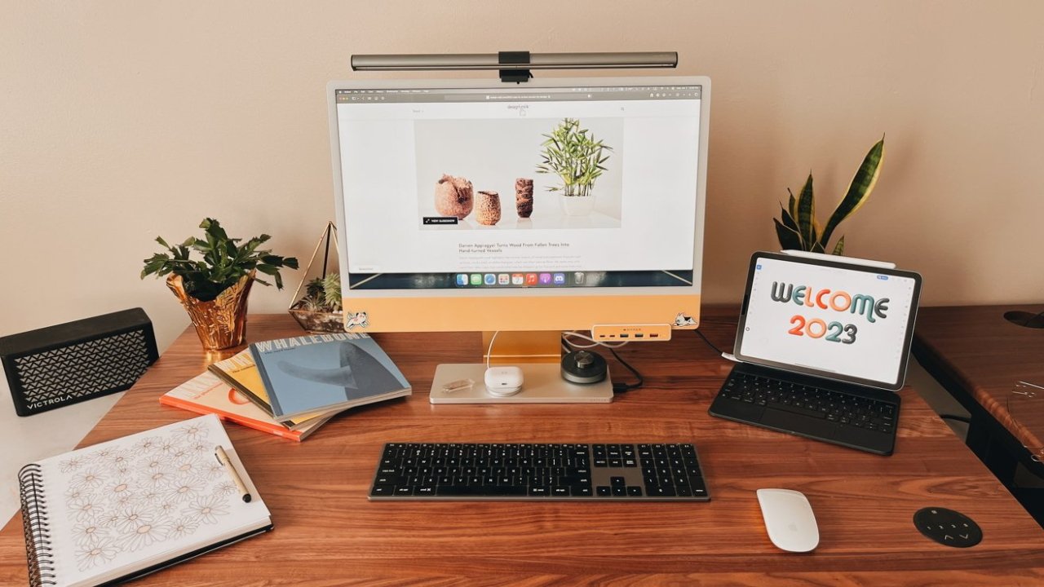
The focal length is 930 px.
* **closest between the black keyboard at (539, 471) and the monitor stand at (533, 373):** black keyboard
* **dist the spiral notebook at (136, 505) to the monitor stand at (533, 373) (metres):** 0.58
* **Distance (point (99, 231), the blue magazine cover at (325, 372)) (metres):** 0.55
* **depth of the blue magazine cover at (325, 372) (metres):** 1.36
